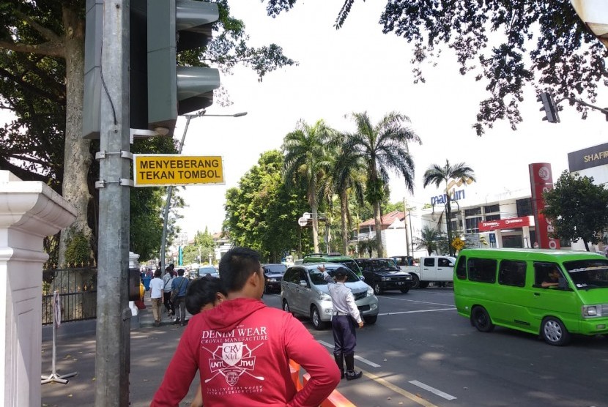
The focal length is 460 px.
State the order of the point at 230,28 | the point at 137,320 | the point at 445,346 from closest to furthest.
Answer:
the point at 445,346
the point at 137,320
the point at 230,28

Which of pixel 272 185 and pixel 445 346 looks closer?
pixel 445 346

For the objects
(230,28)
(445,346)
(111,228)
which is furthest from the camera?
(230,28)

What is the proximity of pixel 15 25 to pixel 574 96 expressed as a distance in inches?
630

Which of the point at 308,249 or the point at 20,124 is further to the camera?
the point at 308,249

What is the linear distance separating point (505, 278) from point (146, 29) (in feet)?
30.3

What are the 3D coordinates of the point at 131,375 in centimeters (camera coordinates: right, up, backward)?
(-297, -296, -799)

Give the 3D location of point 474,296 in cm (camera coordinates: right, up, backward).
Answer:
(402, -221, -1097)

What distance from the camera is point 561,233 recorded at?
29.1 m

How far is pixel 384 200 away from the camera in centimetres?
3319

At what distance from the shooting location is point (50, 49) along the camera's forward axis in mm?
14594

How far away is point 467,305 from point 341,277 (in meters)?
5.26

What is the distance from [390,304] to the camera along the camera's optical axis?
1692 cm

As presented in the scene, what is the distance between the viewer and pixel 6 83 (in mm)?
18484

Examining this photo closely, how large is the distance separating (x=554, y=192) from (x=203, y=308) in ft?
100.0

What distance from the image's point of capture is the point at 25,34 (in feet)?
56.4

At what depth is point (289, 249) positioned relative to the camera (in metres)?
46.6

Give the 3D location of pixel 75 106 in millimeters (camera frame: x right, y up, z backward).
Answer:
(-6971, 2956, -14141)

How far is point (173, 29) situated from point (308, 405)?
248 centimetres

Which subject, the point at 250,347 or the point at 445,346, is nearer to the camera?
the point at 250,347

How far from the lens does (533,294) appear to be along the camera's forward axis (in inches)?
369

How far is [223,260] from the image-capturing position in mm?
2338

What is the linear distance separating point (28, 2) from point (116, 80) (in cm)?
1583
